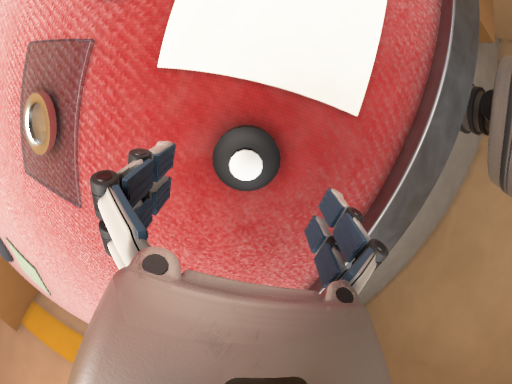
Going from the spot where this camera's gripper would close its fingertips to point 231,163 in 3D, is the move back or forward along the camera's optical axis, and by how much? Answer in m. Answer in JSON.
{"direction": "forward", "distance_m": 0.032}

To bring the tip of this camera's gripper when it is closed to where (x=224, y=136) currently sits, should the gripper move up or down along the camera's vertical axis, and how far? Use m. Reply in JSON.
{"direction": "up", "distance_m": 0.054}

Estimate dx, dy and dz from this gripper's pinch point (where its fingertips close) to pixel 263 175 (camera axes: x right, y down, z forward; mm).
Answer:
(15, -17, 47)

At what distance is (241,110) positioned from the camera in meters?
0.182

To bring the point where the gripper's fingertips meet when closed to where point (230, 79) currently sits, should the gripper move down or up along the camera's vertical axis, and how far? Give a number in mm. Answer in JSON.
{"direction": "up", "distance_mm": 110}

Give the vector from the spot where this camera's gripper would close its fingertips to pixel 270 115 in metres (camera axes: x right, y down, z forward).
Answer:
(0.022, -0.078, 0.036)

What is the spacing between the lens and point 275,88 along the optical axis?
17.1 centimetres

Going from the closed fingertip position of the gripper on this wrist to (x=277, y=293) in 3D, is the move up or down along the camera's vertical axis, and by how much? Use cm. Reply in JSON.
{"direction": "down", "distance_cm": 3.2}

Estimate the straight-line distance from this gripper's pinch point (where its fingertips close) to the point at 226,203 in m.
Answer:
0.092

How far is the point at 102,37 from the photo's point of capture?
0.122 meters

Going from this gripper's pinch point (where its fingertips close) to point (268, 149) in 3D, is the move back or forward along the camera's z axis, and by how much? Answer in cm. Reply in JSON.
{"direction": "forward", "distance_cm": 3.4}

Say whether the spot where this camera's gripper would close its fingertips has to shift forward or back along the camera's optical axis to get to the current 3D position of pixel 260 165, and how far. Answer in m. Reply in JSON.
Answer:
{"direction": "forward", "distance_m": 0.033}

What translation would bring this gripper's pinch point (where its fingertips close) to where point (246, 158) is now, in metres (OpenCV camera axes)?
(-0.002, -0.031, 0.030)

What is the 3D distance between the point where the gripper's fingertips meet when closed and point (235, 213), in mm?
100

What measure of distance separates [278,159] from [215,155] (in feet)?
0.207

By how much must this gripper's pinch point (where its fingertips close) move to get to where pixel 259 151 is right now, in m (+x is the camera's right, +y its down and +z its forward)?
(0.010, -0.039, 0.035)

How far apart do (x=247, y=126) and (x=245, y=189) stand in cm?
6.6

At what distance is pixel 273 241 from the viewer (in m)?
0.268

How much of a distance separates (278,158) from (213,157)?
0.065 m

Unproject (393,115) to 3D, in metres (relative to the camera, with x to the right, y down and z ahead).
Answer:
(0.166, -0.093, 0.180)
